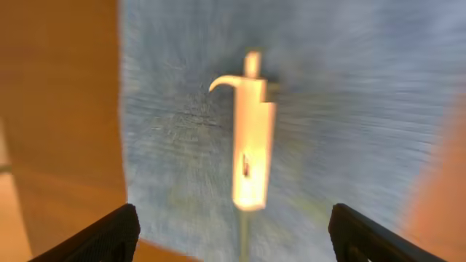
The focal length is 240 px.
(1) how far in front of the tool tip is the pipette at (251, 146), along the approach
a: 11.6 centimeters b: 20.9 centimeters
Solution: a
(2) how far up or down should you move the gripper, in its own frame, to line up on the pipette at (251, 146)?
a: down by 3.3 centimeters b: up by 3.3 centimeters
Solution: a
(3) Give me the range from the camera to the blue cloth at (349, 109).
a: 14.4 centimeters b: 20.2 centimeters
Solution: b
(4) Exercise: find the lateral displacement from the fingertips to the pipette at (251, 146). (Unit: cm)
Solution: Right by 1.3 centimeters.
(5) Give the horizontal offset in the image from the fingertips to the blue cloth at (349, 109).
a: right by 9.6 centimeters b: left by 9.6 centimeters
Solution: a
